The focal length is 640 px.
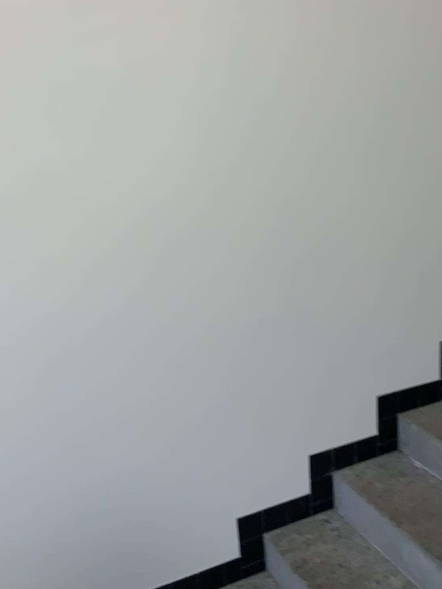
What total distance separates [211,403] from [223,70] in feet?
3.41

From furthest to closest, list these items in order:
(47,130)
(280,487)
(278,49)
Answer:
(280,487), (278,49), (47,130)

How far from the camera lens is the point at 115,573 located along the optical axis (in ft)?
6.88

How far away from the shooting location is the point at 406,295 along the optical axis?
2.33m

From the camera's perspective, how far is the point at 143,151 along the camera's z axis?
181 cm

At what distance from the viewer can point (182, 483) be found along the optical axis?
2.12 m

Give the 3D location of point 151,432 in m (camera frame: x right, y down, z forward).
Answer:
(-0.22, 0.44, 2.03)

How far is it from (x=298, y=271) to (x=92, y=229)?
706 mm

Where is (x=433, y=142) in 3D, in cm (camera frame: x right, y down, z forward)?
(75, -53, 223)

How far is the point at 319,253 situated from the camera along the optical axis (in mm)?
2135

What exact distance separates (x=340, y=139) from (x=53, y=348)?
1120mm

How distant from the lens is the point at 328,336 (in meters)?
2.23

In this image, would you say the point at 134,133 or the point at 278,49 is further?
the point at 278,49

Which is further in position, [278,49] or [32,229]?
[278,49]

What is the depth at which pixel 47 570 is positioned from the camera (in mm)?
1991

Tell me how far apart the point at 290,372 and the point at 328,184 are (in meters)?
0.65

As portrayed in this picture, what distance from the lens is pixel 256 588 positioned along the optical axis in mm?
2230

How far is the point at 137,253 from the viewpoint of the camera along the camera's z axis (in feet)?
6.15

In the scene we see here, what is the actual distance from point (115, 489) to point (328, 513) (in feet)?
2.66

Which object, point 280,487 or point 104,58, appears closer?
point 104,58

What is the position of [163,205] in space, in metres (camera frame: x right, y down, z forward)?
(-0.17, -0.26, 1.87)

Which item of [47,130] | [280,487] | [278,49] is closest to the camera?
[47,130]

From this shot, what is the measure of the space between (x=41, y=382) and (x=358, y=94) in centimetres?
134
